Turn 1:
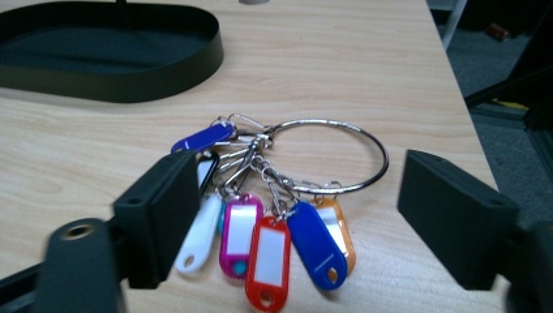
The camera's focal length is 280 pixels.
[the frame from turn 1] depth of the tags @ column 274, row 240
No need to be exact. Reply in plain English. Close to 0.15 meters.
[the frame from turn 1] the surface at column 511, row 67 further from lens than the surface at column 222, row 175 Yes.
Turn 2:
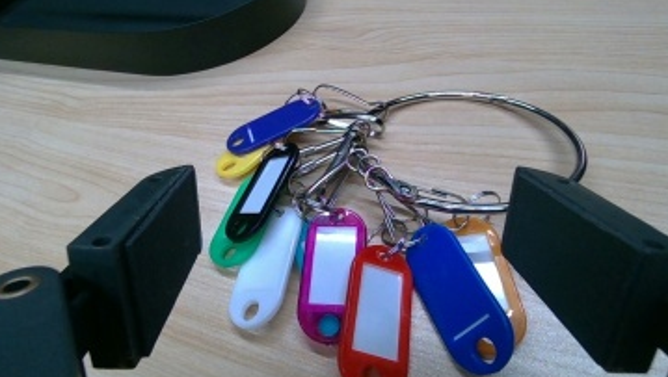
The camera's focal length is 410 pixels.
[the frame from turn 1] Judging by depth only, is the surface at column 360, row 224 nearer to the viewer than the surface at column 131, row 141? Yes.
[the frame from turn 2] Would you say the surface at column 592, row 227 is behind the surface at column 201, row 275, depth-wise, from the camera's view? No.
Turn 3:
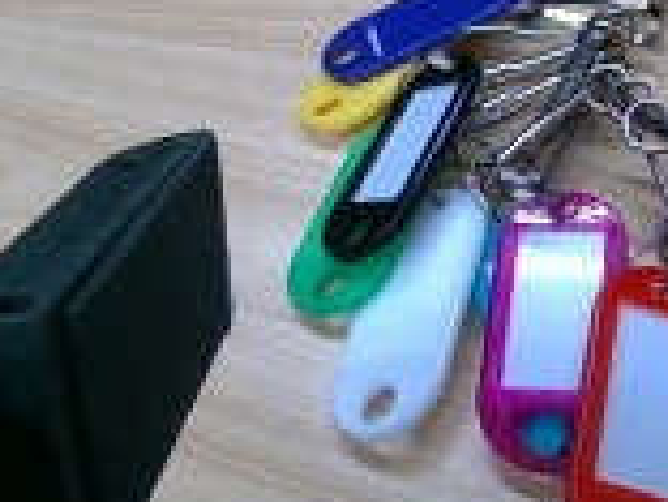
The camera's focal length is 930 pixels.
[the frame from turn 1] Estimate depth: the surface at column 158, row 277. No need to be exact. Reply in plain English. Depth: 0.07 meters.
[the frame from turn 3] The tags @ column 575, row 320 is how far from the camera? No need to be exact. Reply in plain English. Roughly 0.14 meters.
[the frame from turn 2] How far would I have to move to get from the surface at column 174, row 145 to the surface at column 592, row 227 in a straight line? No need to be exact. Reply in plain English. Roughly 0.18 meters in a straight line.
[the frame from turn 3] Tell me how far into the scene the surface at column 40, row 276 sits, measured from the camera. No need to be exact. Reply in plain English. Somewhere near 0.07 meters.
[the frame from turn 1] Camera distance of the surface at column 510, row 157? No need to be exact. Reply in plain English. Around 1.03 meters.
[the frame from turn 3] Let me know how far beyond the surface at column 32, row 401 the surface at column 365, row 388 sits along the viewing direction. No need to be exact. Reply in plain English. Around 0.08 meters deeper.
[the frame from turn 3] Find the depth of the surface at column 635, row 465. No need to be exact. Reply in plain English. I'd say 0.13 meters.
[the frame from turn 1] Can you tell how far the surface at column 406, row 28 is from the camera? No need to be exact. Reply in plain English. 0.34 meters from the camera.
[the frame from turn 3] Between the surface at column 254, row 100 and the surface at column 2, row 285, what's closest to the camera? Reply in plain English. The surface at column 2, row 285 sits closer.
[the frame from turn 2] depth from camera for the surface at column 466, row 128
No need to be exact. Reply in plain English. Maybe 0.18 meters.
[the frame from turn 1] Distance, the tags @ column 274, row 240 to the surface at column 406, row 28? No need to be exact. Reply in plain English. Just about 0.32 meters.
